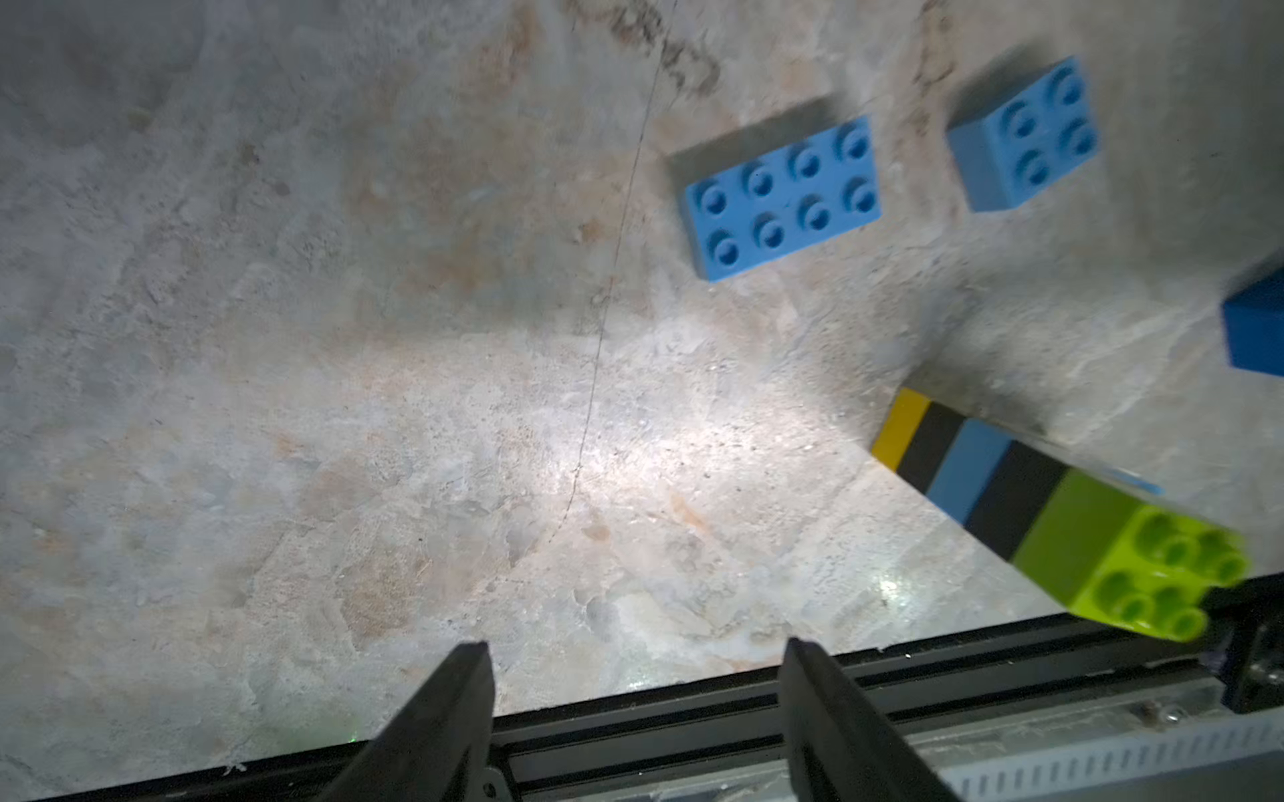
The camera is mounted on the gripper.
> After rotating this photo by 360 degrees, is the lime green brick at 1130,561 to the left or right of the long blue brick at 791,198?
right
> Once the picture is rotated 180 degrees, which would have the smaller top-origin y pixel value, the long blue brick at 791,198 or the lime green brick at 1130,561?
the lime green brick
